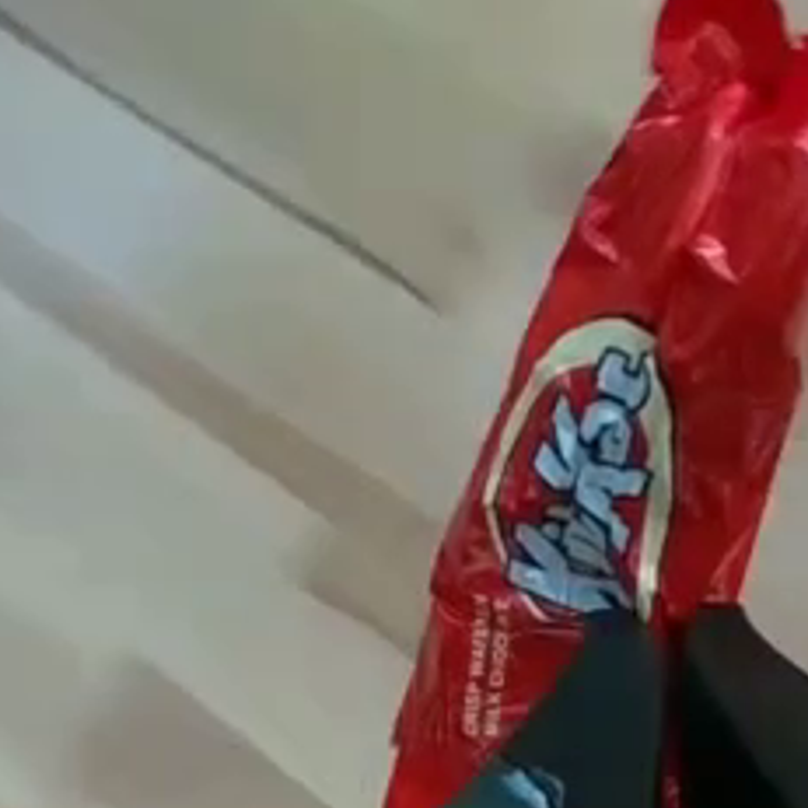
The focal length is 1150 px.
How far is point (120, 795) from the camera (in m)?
0.22
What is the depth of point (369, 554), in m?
0.21
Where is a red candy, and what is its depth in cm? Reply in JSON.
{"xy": [638, 452], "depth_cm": 10.2}
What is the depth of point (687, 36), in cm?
9.7
